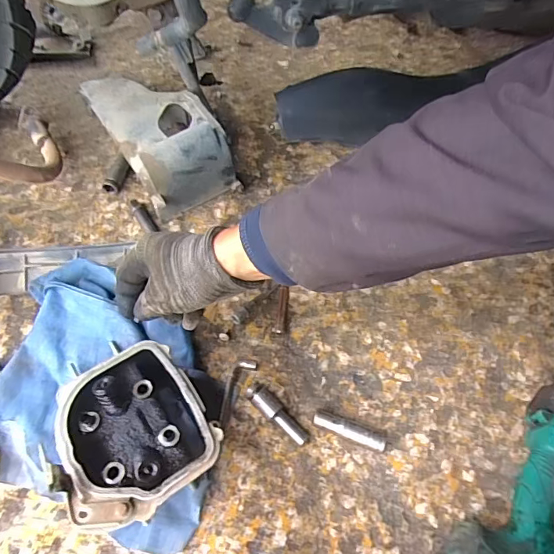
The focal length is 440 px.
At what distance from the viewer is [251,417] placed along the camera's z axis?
47.0 centimetres

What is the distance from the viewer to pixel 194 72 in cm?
62.0

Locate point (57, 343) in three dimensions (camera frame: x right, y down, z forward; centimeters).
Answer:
(-23.9, 7.2, 47.8)

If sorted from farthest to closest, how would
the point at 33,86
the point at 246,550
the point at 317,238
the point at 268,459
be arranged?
the point at 33,86
the point at 268,459
the point at 246,550
the point at 317,238

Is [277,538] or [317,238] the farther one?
[277,538]

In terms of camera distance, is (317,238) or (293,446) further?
(293,446)

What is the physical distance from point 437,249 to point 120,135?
0.47 meters

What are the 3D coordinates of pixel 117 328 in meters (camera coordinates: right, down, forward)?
(-0.171, 0.055, 0.471)

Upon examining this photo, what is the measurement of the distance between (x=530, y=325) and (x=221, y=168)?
44.9 centimetres

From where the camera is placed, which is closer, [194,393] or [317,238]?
[317,238]

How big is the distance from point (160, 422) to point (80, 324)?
153mm

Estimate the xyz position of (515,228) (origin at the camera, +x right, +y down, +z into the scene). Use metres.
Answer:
(0.131, -0.026, 0.241)

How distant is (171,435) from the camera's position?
40.1cm

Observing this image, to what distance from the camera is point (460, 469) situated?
459mm

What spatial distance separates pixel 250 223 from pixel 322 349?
0.772 ft

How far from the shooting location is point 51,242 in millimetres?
569

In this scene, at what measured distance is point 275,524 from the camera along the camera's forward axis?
419 mm

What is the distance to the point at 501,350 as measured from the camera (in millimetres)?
535

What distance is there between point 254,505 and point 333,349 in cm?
18.7

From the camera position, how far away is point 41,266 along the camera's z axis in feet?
1.77

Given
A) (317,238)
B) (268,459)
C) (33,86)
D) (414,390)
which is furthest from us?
(33,86)

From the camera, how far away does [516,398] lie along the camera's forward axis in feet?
1.65

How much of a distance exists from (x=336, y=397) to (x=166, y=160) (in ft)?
1.13
